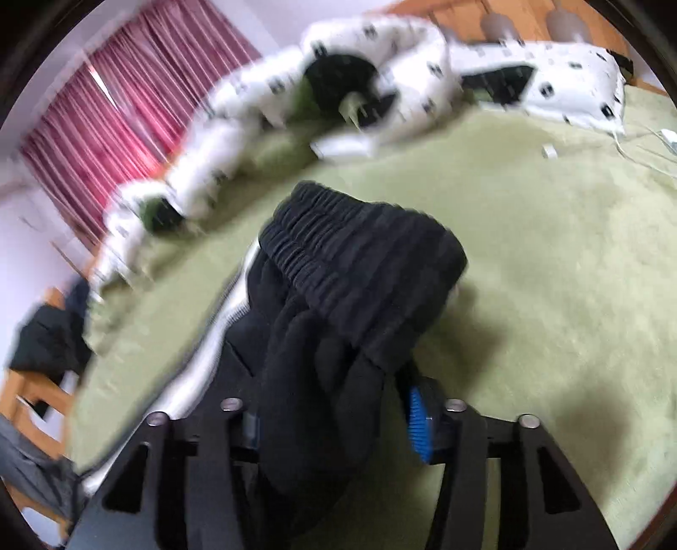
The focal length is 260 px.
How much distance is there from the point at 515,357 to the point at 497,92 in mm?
517

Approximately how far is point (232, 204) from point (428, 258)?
1.890 feet

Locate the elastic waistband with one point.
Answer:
(350,236)

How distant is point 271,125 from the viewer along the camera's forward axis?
0.46 meters

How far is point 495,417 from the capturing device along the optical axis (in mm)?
107

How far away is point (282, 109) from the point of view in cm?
41.7

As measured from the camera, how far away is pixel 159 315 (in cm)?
45.8

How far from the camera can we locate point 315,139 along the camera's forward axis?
0.48m

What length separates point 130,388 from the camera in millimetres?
346

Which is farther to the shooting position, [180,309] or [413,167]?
[180,309]

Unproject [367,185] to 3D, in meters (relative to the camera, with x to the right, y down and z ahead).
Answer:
(0.034, -0.143, 0.340)

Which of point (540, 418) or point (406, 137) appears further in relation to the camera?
point (406, 137)

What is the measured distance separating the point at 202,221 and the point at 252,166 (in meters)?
0.20

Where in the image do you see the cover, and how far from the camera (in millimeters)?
[550,253], 144 millimeters

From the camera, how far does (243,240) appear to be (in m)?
0.45

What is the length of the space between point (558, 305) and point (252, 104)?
554 mm

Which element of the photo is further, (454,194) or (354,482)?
(454,194)

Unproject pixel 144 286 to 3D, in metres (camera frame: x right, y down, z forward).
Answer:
(-0.632, -0.008, 0.653)

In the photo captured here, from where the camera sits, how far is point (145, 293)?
660 millimetres
